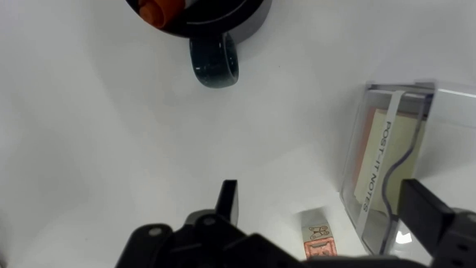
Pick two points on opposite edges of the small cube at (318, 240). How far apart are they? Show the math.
Real size: about 2.9 cm
Opposite edges: (304, 244), (333, 238)
Size in the image = sqrt((333 - 304)^2 + (244 - 238)^2) = 30 px
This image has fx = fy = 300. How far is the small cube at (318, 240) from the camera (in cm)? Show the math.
Distance = focal length * real size / size in the image = 300 * 2.9 / 30 = 29.0 cm
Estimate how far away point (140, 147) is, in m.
0.310
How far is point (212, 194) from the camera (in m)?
0.321
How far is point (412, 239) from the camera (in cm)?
17.2
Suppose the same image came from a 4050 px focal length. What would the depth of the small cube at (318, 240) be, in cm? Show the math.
Distance = focal length * real size / size in the image = 4050 * 2.9 / 30 = 391.5 cm
